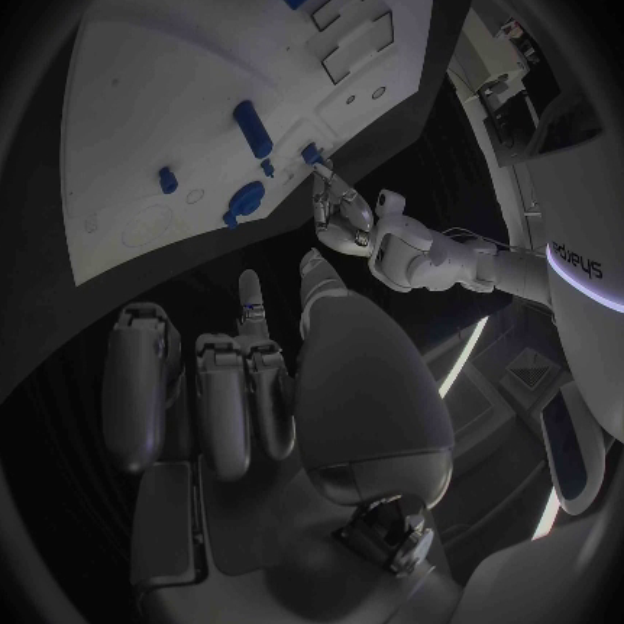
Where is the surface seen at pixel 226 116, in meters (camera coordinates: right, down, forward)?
(-0.061, -0.118, 0.108)

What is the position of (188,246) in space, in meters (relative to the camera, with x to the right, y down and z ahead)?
(-0.214, -0.093, 0.291)

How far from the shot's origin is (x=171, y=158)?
104 millimetres

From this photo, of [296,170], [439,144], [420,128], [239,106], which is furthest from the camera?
[439,144]

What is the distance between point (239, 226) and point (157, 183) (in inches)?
11.12

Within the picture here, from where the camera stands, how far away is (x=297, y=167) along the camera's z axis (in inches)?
11.85

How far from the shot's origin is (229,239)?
0.414 meters

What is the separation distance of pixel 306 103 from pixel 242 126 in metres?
0.097

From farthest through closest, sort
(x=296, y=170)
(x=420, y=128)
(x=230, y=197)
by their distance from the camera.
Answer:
(x=420, y=128) → (x=296, y=170) → (x=230, y=197)

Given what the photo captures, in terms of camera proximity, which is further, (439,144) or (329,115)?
(439,144)

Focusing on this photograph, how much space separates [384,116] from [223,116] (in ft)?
1.051

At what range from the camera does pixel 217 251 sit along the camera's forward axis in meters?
0.420

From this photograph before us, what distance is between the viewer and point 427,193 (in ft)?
3.637

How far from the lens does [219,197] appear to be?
0.748 feet

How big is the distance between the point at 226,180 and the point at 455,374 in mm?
1898

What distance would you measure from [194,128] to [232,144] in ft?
0.167

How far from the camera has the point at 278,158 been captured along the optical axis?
23.9 cm

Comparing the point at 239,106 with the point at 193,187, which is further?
the point at 193,187

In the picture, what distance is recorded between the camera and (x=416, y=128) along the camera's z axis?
0.420 metres

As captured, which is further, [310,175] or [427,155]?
[427,155]

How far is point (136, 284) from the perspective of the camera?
0.796ft

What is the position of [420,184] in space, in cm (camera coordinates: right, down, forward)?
(74.3, -68.9, 110.6)

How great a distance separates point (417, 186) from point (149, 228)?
1.442 m
